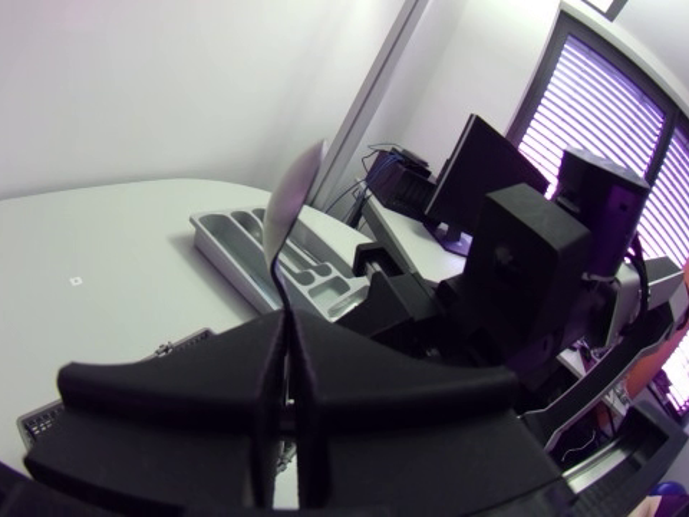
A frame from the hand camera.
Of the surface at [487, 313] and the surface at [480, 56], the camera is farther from the surface at [480, 56].
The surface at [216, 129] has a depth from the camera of 30.7 inches.
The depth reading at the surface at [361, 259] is 7.5 inches.
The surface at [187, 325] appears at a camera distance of 17.0 inches.
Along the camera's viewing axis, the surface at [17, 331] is 9.6 inches out.
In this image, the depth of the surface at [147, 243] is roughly 20.1 inches.
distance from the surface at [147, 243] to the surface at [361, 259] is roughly 19.2 inches
